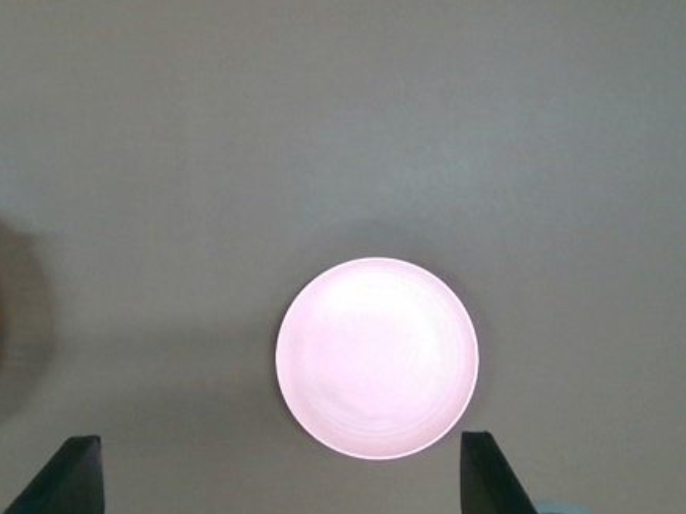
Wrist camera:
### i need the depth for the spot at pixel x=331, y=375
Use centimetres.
From the viewpoint of this photo, the spot at pixel x=331, y=375 is 61.3 cm away.

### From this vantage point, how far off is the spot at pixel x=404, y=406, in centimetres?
The estimated depth of the spot at pixel x=404, y=406 from the camera is 61.6 cm.

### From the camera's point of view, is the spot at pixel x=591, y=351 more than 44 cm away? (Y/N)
Y

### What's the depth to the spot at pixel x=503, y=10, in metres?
The range from the camera to the spot at pixel x=503, y=10 is 0.607 m.

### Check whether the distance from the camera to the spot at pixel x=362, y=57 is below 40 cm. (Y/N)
N

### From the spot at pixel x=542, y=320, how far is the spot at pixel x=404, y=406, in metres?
The direct distance between the spot at pixel x=542, y=320 and the spot at pixel x=404, y=406 works out to 0.163 m.

